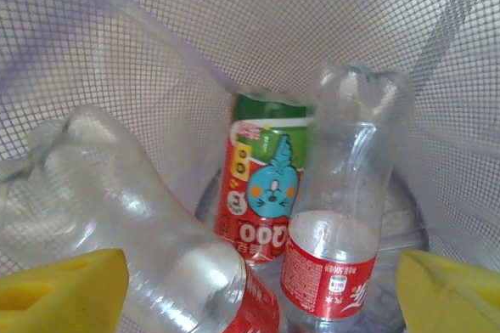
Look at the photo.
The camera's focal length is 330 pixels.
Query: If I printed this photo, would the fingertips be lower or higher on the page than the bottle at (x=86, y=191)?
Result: Lower.
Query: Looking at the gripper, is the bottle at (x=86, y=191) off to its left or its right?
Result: Left.
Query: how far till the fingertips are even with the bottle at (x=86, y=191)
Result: 3.4 centimetres.
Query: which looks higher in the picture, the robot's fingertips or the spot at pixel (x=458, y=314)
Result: The robot's fingertips.
